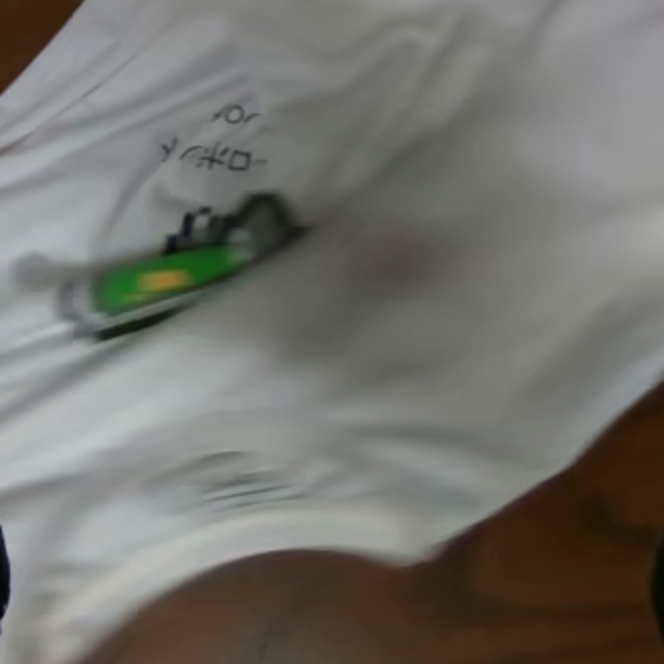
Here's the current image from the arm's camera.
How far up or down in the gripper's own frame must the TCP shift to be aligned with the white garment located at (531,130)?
26 mm up.

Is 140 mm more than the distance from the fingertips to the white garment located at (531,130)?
No.

